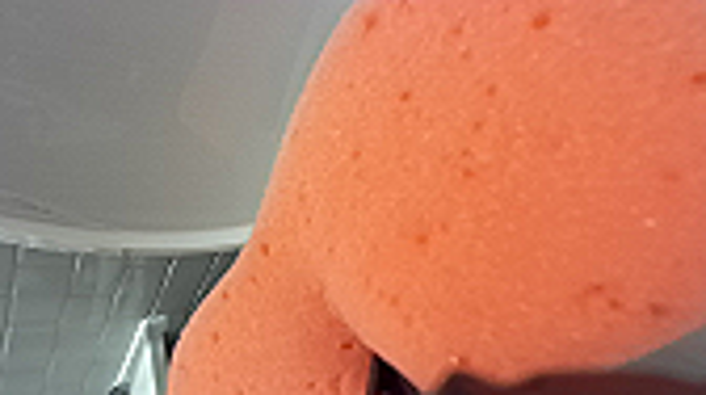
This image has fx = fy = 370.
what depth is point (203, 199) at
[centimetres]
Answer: Point (203, 199) sits about 30.8cm away.
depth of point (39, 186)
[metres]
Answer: I'd say 0.258m.
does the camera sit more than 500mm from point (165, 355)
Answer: yes
